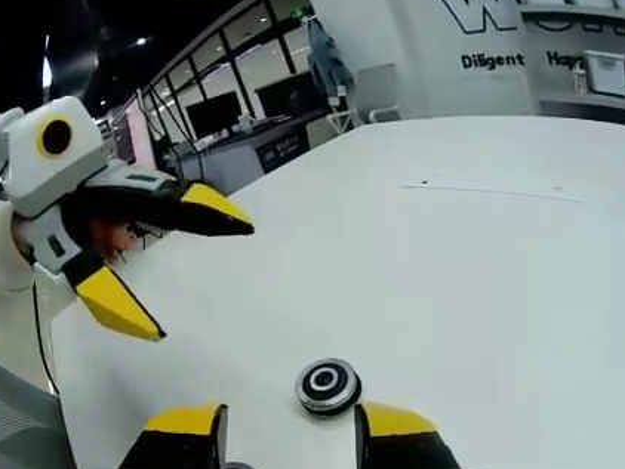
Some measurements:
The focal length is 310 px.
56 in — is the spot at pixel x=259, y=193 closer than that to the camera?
yes
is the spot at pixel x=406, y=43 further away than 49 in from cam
yes
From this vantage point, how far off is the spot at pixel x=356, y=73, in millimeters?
I'd estimate 2255 mm.
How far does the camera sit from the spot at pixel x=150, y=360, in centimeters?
The depth is 28.4 cm.
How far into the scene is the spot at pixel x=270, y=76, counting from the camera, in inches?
The camera is 148.1 in from the spot at pixel x=270, y=76.
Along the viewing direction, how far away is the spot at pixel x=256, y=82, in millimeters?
It's about 3919 mm away.
